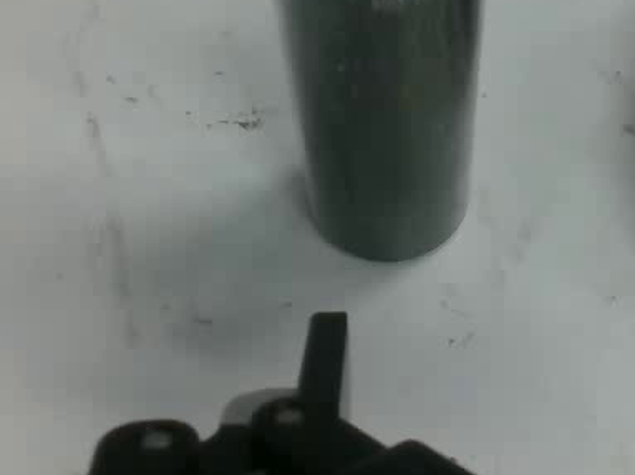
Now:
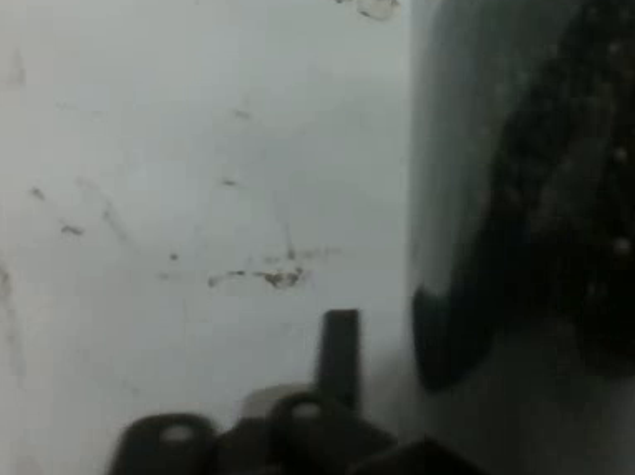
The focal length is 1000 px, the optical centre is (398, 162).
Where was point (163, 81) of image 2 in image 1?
[180, 15]
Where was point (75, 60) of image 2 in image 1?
[128, 2]
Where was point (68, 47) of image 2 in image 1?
out of view
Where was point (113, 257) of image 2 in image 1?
[154, 114]
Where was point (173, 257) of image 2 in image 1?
[187, 113]
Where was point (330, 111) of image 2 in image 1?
[279, 31]
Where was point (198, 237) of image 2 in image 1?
[201, 103]
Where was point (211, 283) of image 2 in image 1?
[208, 127]
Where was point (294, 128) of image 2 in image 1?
[257, 41]
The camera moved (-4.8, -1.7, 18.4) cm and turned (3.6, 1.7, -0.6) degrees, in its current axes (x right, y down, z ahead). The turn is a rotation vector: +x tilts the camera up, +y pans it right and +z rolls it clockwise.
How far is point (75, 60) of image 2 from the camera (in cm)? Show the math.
Same point in image 1: (128, 2)
Lens distortion: small
Without the rotation = (128, 2) rotated by (-3.6, -1.7, 0.6) degrees = (100, 62)
Parallax in x = 100 - 75 = 25 px
Pixels from centre = 100 - 398 = -298 px
Depth = (focal length * move right - pixels from centre * move ahead) / parallax = (1000 * (-4.8) - (-298) * 18.4) / 25 = (-4800 - (-5483.2)) / 25 = 683.2 / 25 = 27.3 cm
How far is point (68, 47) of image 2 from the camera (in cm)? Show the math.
Same point in image 1: out of view, so can't triangulate
Depth: about 28.1 cm
